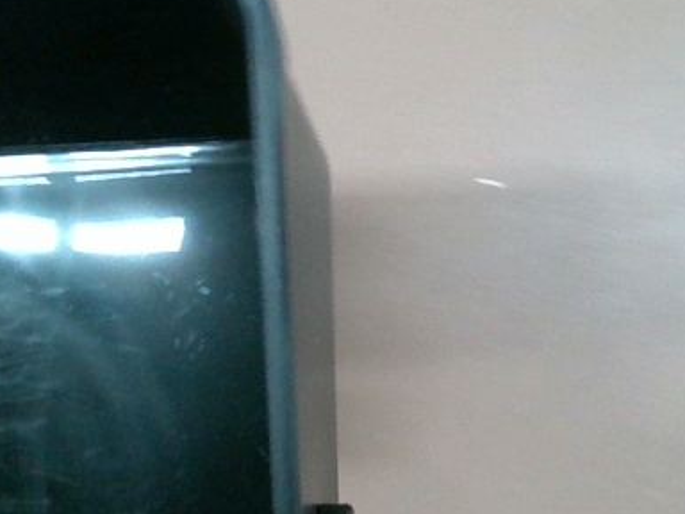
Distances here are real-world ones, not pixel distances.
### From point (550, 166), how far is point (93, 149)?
The 3D distance between point (550, 166) and point (93, 149) comes to 17.2cm.

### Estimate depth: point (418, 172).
The distance from the camera to point (418, 172) is 28.4cm.

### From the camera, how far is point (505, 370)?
Point (505, 370) is at a depth of 28.5cm.

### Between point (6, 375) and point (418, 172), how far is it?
Point (6, 375) lies at a distance from point (418, 172) of about 16.9cm.

